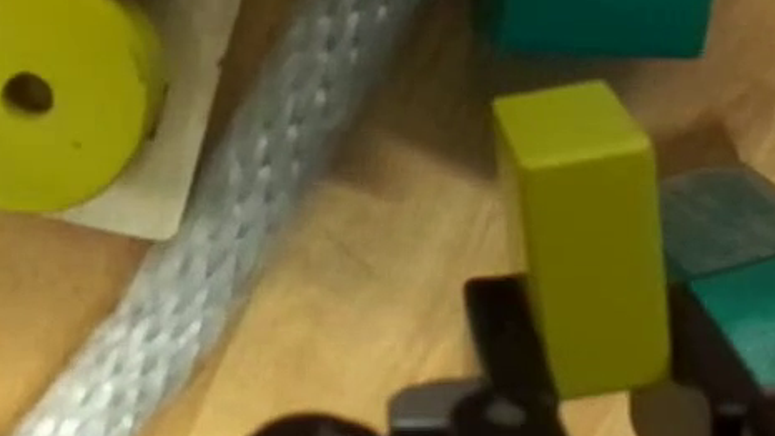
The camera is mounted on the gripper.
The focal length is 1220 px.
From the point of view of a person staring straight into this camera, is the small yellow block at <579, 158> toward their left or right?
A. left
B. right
A
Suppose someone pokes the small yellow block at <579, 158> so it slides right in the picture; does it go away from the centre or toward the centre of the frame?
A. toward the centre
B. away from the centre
B
